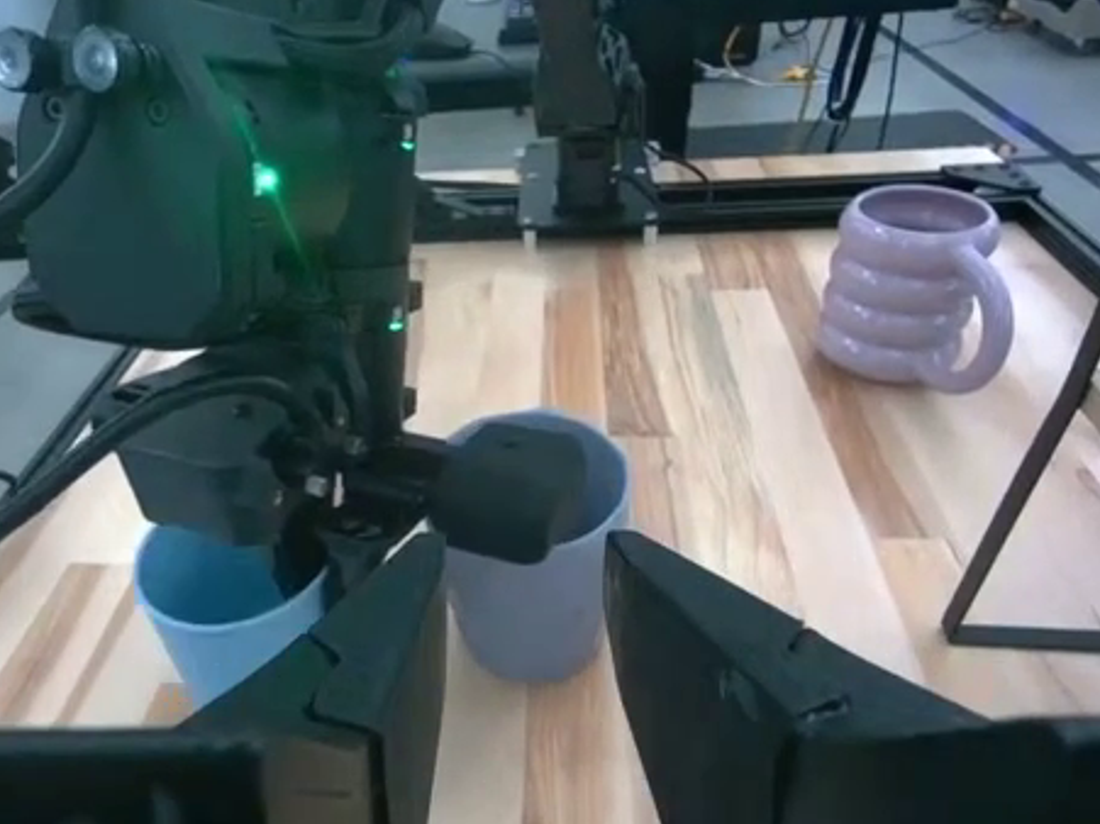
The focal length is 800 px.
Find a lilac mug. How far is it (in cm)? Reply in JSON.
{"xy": [915, 271], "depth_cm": 45.9}
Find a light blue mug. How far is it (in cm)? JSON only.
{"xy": [206, 581], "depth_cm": 35.5}
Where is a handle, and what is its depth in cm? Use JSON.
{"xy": [952, 381], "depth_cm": 46.7}
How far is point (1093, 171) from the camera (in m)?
2.787
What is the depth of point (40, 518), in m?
0.486
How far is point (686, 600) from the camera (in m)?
0.081
